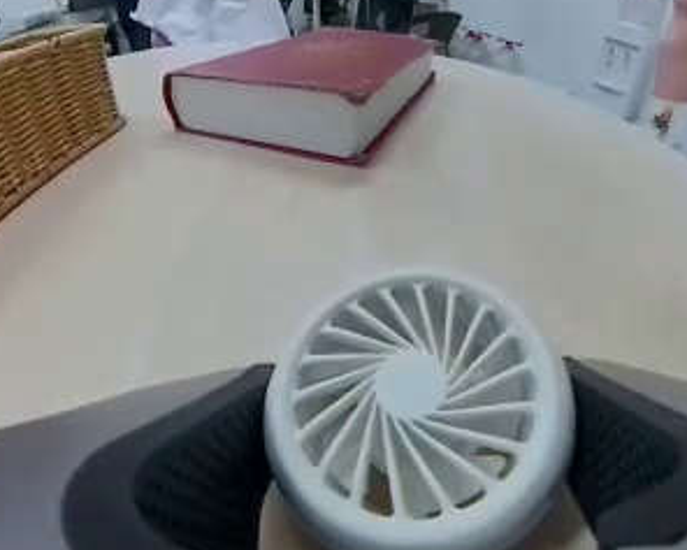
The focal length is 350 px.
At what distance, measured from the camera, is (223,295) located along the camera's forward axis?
0.507ft

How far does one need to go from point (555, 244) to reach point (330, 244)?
0.123 metres

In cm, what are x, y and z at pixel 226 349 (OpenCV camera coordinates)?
(-4.4, 2.9, 13.6)

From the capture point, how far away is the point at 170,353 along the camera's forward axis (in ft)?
0.442

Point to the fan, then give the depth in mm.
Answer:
[418,407], 93 mm

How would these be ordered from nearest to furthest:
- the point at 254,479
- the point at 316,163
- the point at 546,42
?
the point at 254,479 → the point at 316,163 → the point at 546,42

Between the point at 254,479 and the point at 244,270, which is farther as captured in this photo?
the point at 244,270

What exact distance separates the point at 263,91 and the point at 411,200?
0.125 m

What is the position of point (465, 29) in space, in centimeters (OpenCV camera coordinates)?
(98.5, -207.0, 236.7)

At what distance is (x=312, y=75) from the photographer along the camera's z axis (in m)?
0.223

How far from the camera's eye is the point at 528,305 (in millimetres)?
145

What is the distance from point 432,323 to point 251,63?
0.260 meters

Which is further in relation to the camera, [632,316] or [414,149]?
[414,149]

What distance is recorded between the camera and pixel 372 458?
3.60 inches

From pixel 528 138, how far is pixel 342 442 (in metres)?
0.298

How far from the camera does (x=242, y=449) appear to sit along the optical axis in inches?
3.81

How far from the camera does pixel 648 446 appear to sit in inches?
2.25

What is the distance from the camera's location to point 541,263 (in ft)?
0.533
